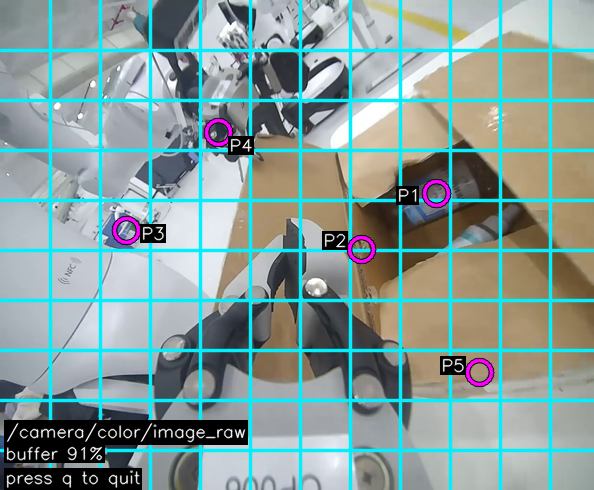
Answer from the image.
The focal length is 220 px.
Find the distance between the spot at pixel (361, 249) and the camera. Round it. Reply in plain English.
About 22 cm.

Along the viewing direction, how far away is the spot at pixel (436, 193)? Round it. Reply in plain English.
Roughly 29 cm from the viewpoint.

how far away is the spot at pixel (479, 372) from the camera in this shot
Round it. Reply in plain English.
It's roughly 11 cm from the lens.

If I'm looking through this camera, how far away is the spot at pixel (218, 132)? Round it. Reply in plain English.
Depth: 27 cm.

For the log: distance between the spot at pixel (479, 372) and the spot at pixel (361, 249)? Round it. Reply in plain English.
The distance is about 13 cm.

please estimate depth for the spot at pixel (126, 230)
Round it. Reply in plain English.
Close to 392 cm.

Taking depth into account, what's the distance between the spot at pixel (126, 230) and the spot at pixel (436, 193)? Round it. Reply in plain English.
Roughly 480 cm.

